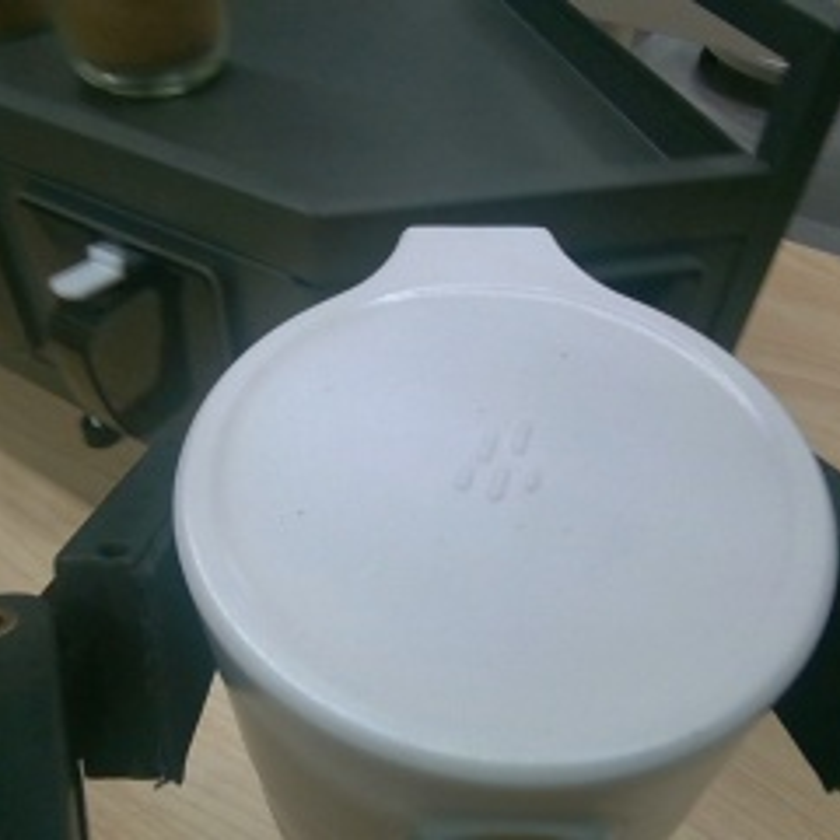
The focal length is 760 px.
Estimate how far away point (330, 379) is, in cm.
8.6
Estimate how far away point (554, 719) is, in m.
0.059
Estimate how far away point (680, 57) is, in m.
2.192
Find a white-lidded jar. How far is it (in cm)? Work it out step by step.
Position in the image: (509, 526)
Edge pixels: (180, 533), (834, 533)
Size in pixels = 834 - 180 = 654 px
Real size ≈ 6.1 cm
Depth = focal length × real size / size in pixels = 760 × 6.1 / 654 = 7.1 cm
